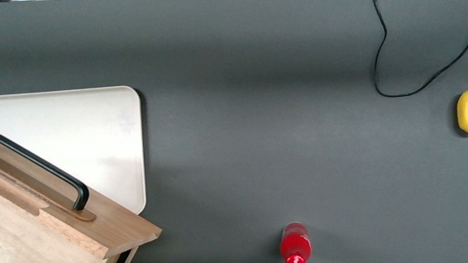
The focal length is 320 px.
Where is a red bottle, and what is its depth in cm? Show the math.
Pixel: (296, 247)
Opposite edges: (279, 248), (311, 248)
Size in the image = 311 - 279 = 32 px
Actual size: about 5.0 cm
Depth = focal length * actual size / size in the image = 320 * 5.0 / 32 = 50.0 cm
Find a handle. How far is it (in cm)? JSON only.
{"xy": [56, 171], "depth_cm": 39.2}
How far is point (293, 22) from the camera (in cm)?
62.2
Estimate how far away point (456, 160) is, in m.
0.609
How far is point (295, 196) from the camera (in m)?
0.633
